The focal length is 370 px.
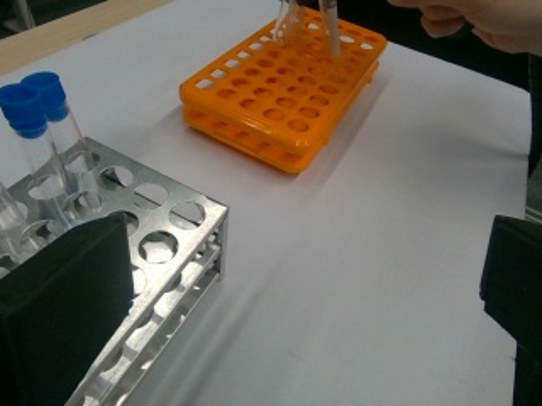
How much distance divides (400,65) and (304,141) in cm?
28.1

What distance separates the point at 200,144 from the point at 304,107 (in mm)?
99

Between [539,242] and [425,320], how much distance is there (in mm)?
206

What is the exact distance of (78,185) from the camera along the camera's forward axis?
19.4 cm

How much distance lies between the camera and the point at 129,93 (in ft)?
1.21

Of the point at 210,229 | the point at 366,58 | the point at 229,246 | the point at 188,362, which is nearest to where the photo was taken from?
the point at 210,229

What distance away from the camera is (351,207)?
0.31 m

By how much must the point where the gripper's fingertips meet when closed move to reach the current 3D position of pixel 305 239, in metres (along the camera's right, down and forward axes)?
(0.017, 0.021, 0.171)

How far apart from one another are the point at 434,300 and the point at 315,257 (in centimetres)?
9.1

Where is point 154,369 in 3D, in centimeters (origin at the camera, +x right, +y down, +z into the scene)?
(-6.6, 9.5, 21.0)

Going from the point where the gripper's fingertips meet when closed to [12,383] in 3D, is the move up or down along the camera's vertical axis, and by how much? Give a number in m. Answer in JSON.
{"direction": "down", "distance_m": 0.020}

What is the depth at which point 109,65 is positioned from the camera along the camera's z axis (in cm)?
39.6

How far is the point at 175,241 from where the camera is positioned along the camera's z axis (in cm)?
18.2

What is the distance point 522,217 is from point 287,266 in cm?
23.2

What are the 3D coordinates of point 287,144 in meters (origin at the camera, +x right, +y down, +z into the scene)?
(0.013, -0.046, 0.288)

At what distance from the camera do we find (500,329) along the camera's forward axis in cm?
25.8

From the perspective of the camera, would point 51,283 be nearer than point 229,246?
Yes

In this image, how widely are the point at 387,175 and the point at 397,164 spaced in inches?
0.81

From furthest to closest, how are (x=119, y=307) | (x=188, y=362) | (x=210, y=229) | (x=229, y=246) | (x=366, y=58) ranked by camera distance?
(x=366, y=58) > (x=229, y=246) > (x=188, y=362) > (x=210, y=229) > (x=119, y=307)

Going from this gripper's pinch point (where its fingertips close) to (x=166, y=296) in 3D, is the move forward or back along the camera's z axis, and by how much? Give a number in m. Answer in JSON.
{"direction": "forward", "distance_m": 0.076}

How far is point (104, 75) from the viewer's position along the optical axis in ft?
1.26

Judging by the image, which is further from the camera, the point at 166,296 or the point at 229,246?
the point at 229,246

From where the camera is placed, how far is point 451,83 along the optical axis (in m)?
0.47

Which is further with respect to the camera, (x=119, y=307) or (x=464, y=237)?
(x=464, y=237)

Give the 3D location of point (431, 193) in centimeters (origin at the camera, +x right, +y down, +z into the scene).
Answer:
(14.7, -0.9, 33.7)

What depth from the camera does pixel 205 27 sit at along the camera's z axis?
0.48m

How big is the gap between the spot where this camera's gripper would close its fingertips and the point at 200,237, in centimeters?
8.5
